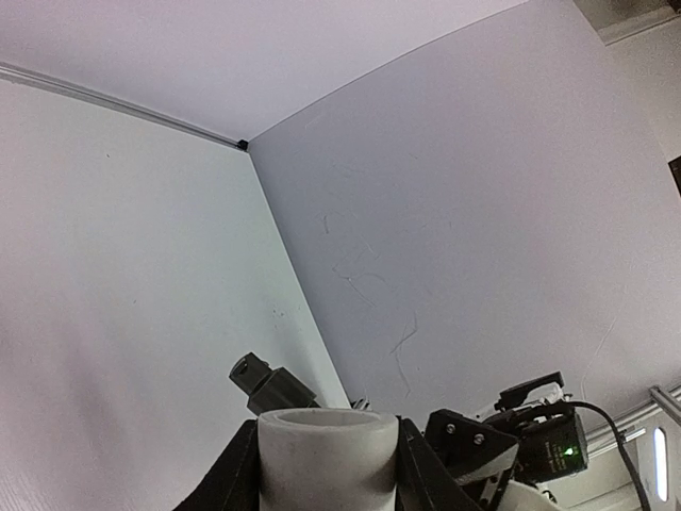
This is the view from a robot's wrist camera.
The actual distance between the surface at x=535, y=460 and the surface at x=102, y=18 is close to 722 millimetres.
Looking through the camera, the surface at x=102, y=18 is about 373 millimetres away.
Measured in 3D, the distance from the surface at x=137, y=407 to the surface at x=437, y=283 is 654 millimetres.
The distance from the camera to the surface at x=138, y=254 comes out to 463 millimetres.
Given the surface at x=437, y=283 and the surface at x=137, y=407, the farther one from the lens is the surface at x=437, y=283.
